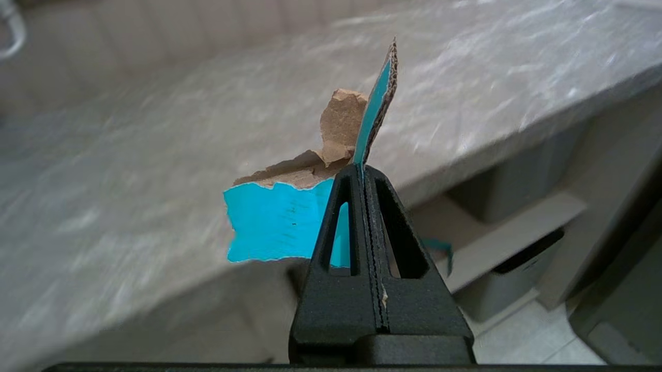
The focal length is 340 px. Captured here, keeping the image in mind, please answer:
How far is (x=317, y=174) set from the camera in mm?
155

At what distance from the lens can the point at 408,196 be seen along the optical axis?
34.4 centimetres

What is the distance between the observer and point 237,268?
29.5cm
